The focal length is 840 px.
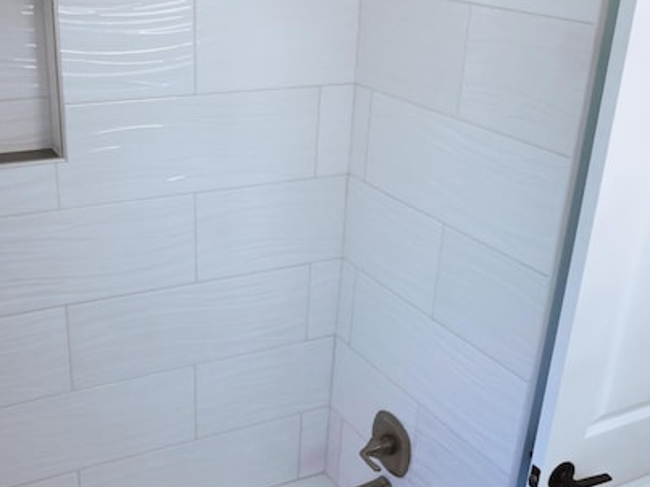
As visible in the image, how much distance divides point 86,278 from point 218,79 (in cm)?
55

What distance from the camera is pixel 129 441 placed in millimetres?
2161

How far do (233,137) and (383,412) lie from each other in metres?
0.79

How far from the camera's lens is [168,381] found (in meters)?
2.16

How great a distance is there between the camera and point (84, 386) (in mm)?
2042

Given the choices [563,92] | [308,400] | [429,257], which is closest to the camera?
[563,92]

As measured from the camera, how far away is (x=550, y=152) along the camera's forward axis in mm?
1563

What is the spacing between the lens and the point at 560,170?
1.55 m

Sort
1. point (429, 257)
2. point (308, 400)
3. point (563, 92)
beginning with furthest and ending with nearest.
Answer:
1. point (308, 400)
2. point (429, 257)
3. point (563, 92)

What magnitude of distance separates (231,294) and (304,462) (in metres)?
0.64

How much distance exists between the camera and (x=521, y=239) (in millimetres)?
1653

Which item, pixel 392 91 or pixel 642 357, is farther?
pixel 392 91

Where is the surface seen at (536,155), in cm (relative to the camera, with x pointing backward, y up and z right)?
(-160, 16, 39)

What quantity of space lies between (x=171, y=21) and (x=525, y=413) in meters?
1.12

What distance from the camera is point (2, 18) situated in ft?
5.75

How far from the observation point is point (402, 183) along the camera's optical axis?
1.99 metres

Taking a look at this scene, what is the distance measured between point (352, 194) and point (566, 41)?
2.67 ft

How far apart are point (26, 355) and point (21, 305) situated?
0.13 meters

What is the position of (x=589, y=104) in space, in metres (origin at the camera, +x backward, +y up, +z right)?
(-1.50, 0.24, 0.45)

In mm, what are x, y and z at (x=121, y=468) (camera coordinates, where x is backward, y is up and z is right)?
(-2180, -594, -536)

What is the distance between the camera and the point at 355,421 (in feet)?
7.67

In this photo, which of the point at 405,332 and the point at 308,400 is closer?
the point at 405,332
